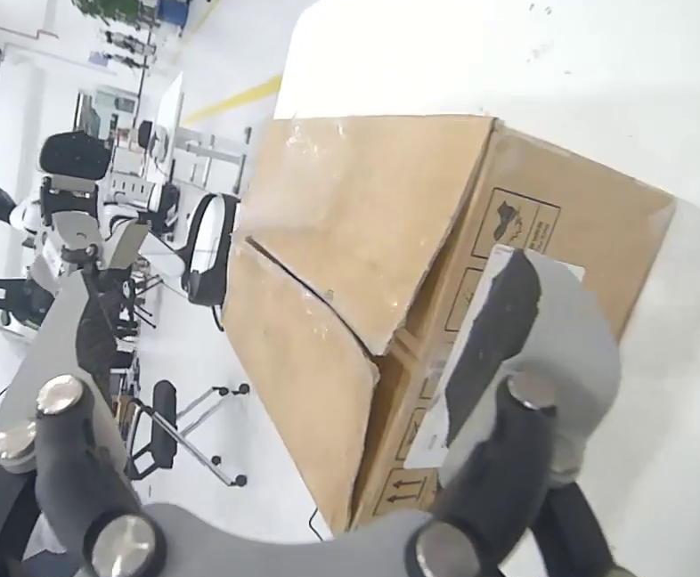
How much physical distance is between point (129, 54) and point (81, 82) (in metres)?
0.947

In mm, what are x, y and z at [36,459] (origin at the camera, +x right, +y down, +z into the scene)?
(-54, 30, 68)

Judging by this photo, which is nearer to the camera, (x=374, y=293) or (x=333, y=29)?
(x=374, y=293)

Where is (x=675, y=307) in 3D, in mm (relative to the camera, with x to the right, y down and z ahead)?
(190, 11, 265)

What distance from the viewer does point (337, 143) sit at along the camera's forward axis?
290mm

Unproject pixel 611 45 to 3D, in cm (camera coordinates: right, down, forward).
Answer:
(18.6, -17.2, 30.3)

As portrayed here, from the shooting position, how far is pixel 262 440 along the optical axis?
2151 mm

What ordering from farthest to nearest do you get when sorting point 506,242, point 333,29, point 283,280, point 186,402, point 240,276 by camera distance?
point 186,402 > point 333,29 > point 240,276 > point 283,280 > point 506,242

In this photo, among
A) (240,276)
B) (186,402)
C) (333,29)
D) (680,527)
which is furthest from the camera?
(186,402)

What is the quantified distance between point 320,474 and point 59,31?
306.48 inches

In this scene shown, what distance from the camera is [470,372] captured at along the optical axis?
0.099 meters

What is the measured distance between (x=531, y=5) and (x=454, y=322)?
0.319 metres

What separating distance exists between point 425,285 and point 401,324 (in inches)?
0.86

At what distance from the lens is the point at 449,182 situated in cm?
19.4

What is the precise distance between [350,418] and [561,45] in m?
0.327

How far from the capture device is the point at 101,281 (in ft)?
0.973

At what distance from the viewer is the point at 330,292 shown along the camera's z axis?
268 mm

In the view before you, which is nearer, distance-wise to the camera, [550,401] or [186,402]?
[550,401]

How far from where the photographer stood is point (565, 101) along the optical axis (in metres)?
0.332

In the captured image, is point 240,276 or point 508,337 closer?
point 508,337

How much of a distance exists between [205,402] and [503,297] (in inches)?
120.52

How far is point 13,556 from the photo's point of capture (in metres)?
0.067

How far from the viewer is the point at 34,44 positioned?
5.484m
